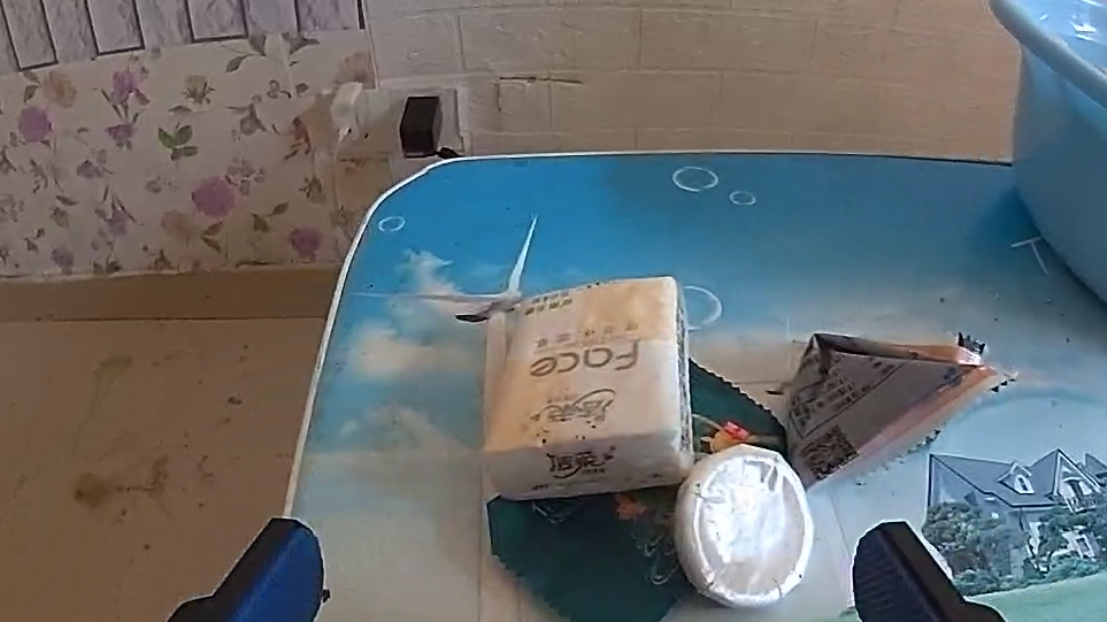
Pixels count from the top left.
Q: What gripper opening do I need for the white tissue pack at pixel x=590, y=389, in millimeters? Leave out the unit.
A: 51
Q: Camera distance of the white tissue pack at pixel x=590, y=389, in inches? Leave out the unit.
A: 6.5
